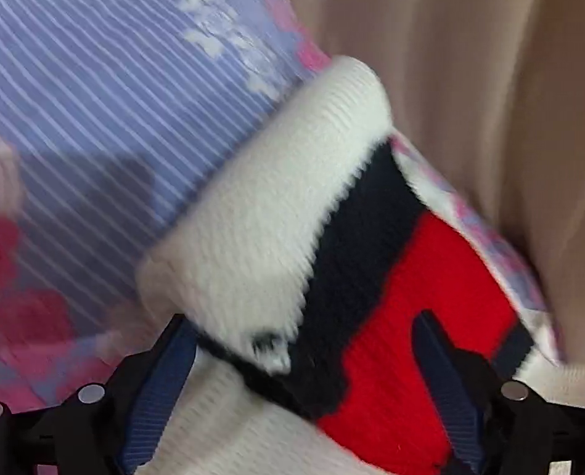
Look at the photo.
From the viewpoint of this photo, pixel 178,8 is 17.6 centimetres away.
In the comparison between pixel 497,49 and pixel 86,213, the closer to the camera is pixel 86,213.
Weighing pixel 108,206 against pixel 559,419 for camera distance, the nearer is pixel 559,419.
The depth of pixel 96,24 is 14.6 centimetres.
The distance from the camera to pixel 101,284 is 12.9 centimetres.
